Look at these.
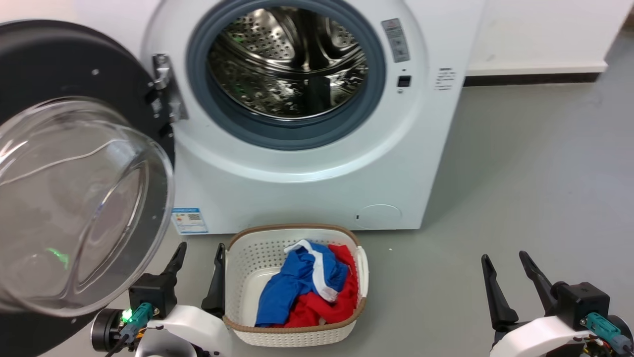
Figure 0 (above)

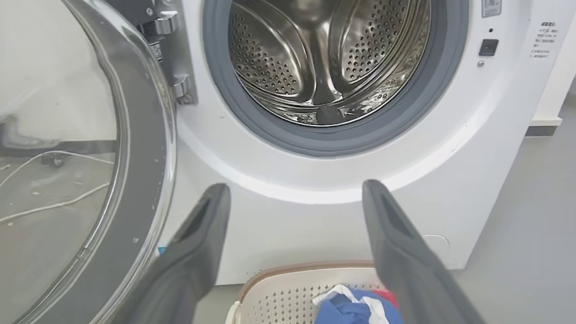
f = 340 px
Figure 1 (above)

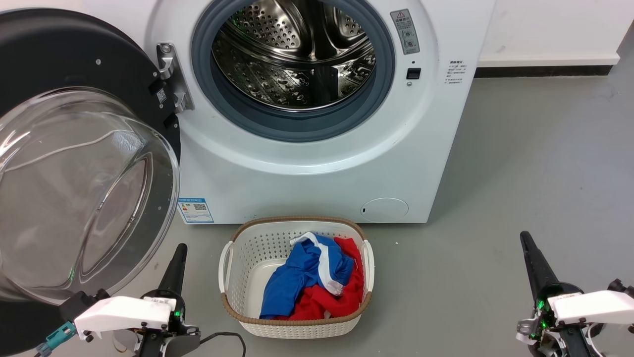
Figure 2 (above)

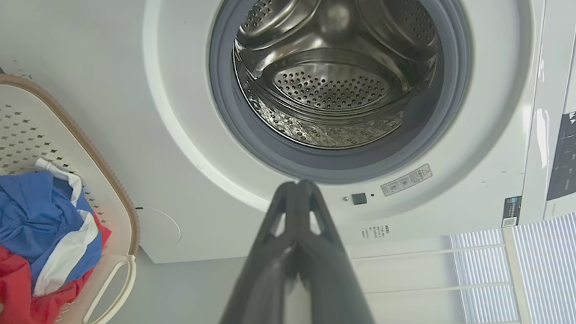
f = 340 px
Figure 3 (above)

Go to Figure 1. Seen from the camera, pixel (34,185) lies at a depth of 28 centimeters.
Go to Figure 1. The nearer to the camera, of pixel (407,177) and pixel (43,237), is pixel (43,237).
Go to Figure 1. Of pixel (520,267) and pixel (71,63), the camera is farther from pixel (520,267).
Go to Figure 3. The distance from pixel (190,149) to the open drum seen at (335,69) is 46 centimeters.
